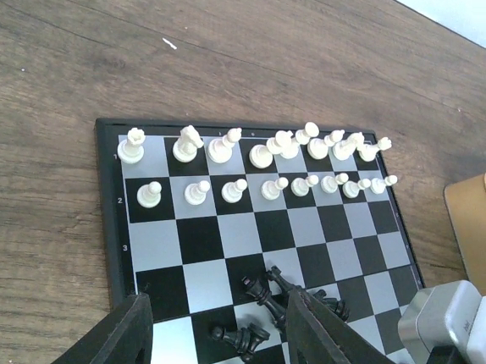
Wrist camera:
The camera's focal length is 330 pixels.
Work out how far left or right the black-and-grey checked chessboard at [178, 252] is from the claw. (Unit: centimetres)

2.8 centimetres left

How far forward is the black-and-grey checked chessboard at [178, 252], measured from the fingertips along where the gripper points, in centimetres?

11.5 centimetres

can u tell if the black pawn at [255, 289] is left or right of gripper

Right

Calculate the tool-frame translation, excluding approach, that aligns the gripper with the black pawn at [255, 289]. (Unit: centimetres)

2.5 centimetres right, 8.4 centimetres down

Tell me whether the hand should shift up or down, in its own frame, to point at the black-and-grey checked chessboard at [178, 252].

Down

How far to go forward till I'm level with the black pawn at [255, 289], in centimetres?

10.7 centimetres

